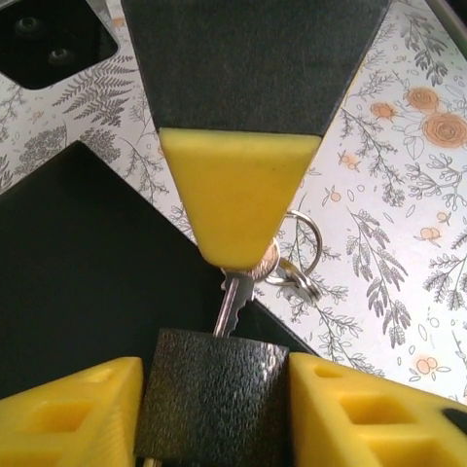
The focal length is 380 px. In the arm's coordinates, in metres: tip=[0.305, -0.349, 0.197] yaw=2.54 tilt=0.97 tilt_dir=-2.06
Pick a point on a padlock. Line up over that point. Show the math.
Padlock: pixel (212, 389)
Going straight down, the gripper lands at: (212, 372)
Offset right in the picture ≈ 0.001 m
Offset up in the picture ≈ -0.005 m
Picture right, in the arm's axes = (cos(yaw), sin(yaw)) = (cos(2.54), sin(2.54)) = (-0.824, 0.566)
Picture up, in the arm's axes = (-sin(yaw), cos(yaw)) = (-0.566, -0.824)
Move = offset right · picture right + offset up · picture up = 0.001 · (-0.824, 0.566) + (-0.005) · (-0.566, -0.824) = (0.002, 0.005) m
Goal = tip + move = (0.305, -0.349) + (0.002, 0.005) = (0.307, -0.344) m
Length of the move = √(0.002² + 0.005²) = 0.005 m
Lined up before the move (within 0.02 m)? 0.005 < 0.02, so yes
